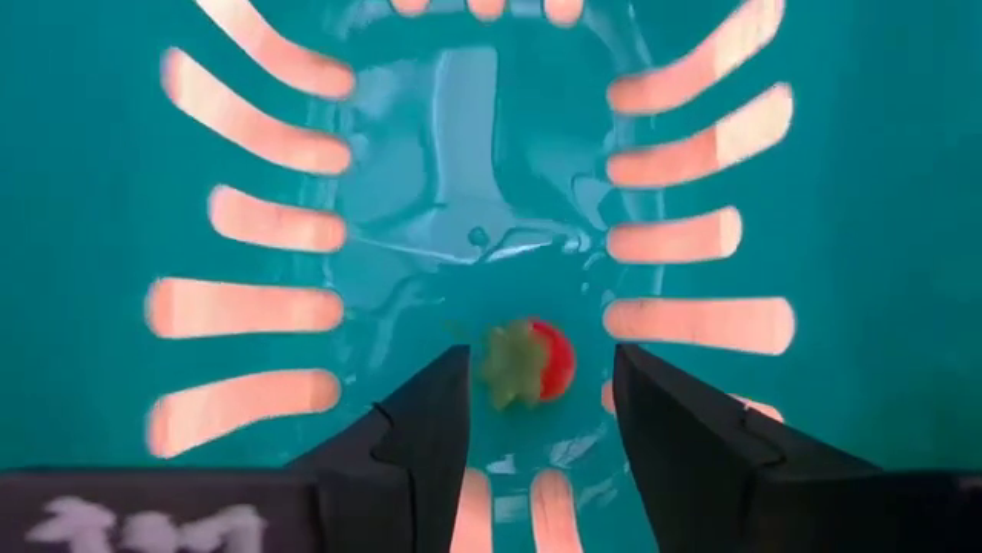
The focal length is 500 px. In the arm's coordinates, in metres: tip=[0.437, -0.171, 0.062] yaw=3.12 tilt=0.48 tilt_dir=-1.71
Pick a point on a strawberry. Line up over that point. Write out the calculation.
Strawberry: at (527, 364)
Where the gripper would land: (514, 354)
Offset right in the image ≈ 0.004 m
Offset up in the image ≈ -0.004 m
Image right, in the arm's axes = (cos(yaw), sin(yaw)) = (cos(3.12), sin(3.12)) = (-1.000, 0.022)
Image up, in the arm's axes = (-sin(yaw), cos(yaw)) = (-0.022, -1.000)
Move = offset right × image right + offset up × image up = 0.004 × (-1.000, 0.022) + (-0.004) × (-0.022, -1.000) = (-0.004, 0.004) m
Goal = tip + move = (0.437, -0.171) + (-0.004, 0.004) = (0.433, -0.167) m
Distance to move = √((-0.004)² + 0.004²) = 0.006 m
Lined up already (within 0.02 m)? 0.006 < 0.02, so yes
